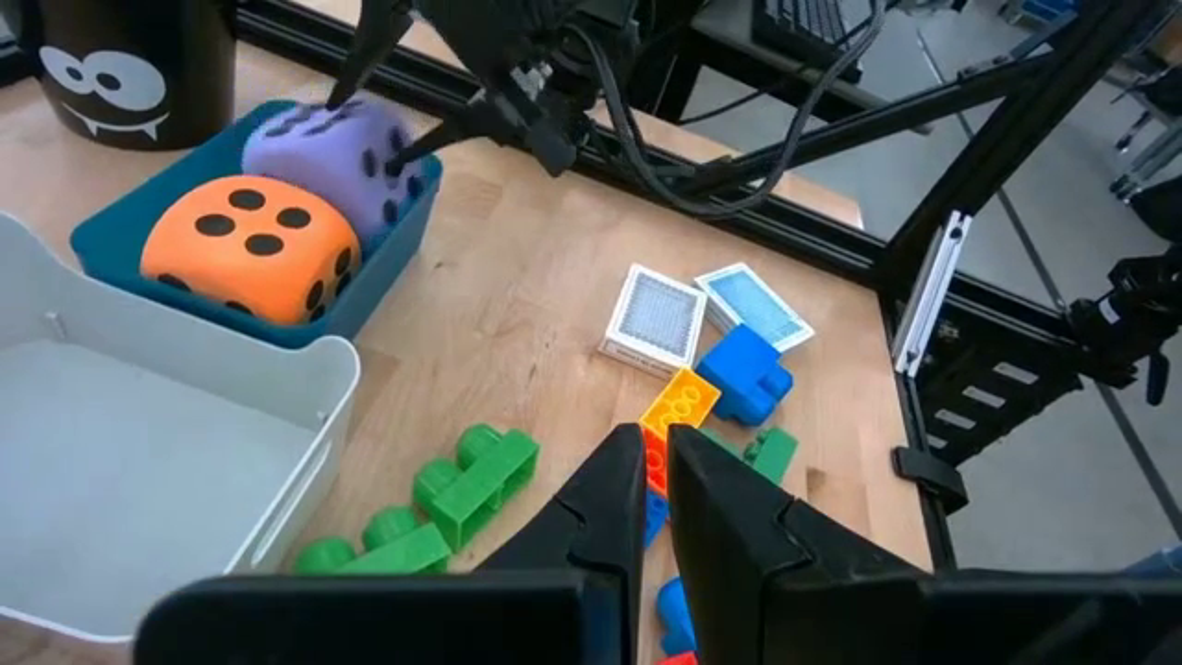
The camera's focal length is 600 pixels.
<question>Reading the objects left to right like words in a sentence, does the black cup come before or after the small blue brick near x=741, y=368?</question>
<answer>before</answer>
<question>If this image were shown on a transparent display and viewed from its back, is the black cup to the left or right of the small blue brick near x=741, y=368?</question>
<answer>right</answer>
